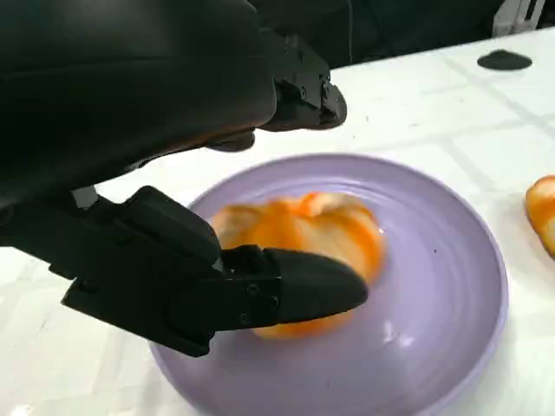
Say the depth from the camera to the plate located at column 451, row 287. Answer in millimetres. 191 millimetres
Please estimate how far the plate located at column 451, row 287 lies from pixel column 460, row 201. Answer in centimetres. 5.6 centimetres
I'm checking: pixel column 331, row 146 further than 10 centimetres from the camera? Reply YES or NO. YES
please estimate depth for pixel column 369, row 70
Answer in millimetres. 462 millimetres
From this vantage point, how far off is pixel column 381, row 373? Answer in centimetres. 16.5 centimetres
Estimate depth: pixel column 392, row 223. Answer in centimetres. 23.2 centimetres
